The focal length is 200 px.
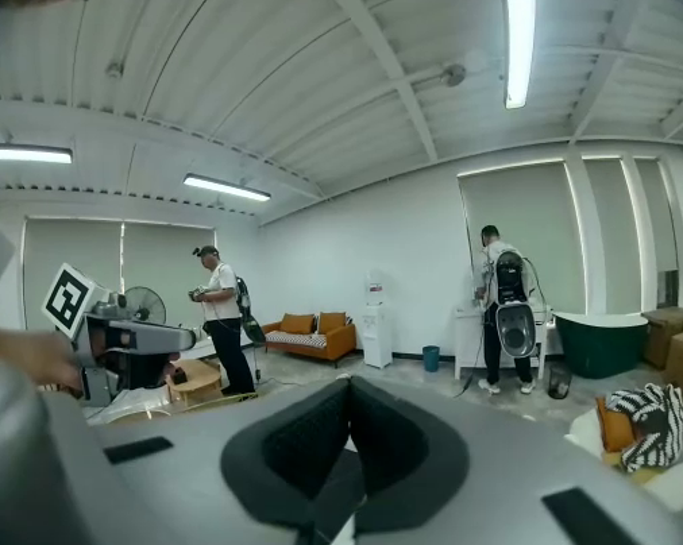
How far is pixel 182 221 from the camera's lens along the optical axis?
3141 millimetres

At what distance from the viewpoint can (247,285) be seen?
4.114 metres

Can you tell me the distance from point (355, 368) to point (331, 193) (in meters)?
2.691

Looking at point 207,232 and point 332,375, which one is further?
point 207,232

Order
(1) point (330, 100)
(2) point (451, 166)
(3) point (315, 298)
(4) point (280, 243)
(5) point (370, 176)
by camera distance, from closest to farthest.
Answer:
(1) point (330, 100) < (2) point (451, 166) < (5) point (370, 176) < (3) point (315, 298) < (4) point (280, 243)

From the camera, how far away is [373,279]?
271.9 cm

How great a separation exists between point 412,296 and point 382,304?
42.7 centimetres

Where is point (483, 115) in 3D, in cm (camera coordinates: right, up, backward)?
(148.9, 170.2, -158.7)

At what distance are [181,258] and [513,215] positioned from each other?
5206 millimetres

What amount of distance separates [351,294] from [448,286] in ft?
4.772

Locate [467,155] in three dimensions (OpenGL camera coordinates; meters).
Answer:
(1.542, 1.466, -2.085)

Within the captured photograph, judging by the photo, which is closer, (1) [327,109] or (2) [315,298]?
(1) [327,109]

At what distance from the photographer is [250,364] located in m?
3.004

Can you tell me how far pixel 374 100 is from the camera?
1.548m

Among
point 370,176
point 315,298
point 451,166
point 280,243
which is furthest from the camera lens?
point 280,243

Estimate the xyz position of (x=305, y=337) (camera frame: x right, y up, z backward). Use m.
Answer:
(-0.560, -1.013, -3.046)

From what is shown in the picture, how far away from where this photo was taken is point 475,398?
1496 mm

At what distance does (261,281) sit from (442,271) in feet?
11.826

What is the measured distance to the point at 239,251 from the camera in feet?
13.275

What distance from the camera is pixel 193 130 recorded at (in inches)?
60.59

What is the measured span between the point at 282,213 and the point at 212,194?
51.99 inches

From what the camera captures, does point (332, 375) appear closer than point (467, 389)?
No

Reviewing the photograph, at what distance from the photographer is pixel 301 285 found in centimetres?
374.9
